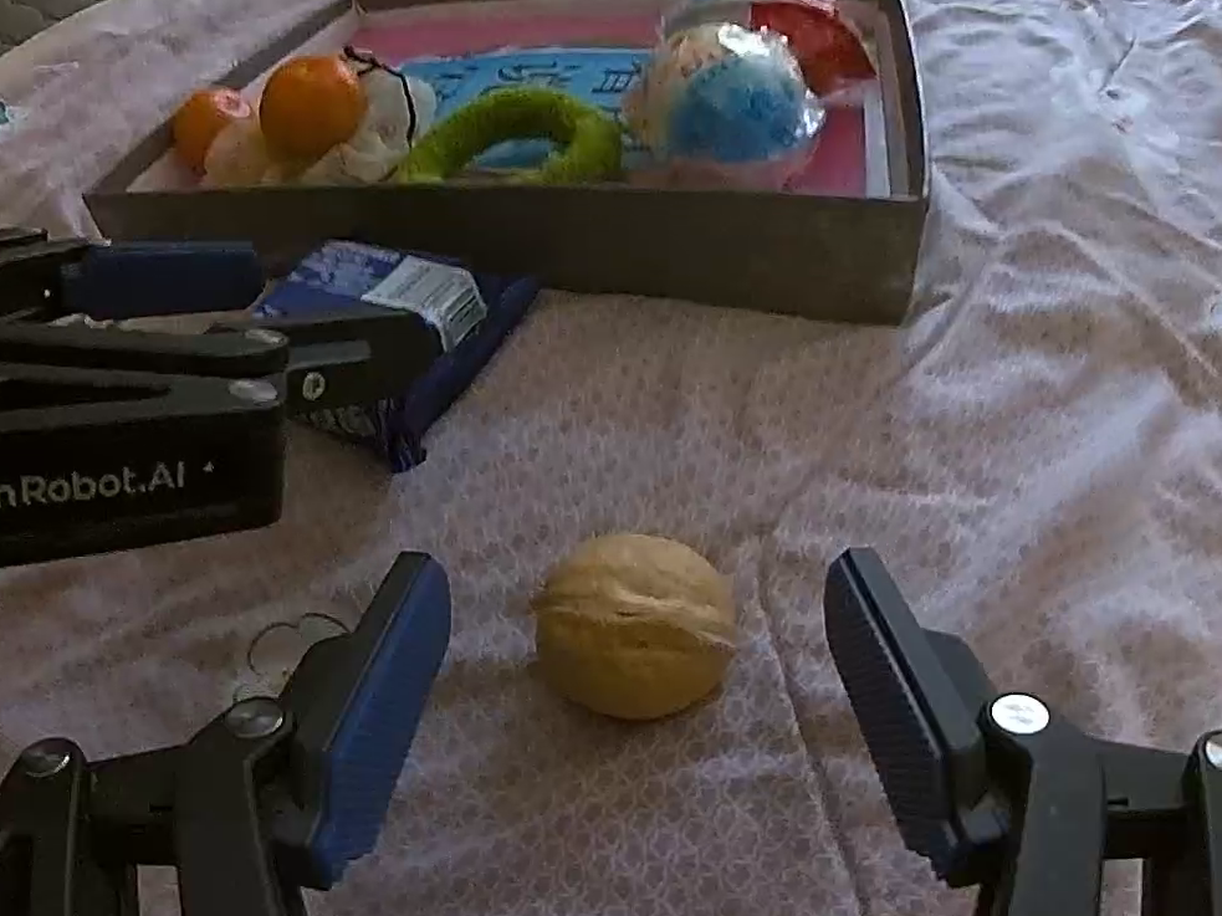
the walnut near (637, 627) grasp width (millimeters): 34
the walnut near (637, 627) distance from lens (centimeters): 12
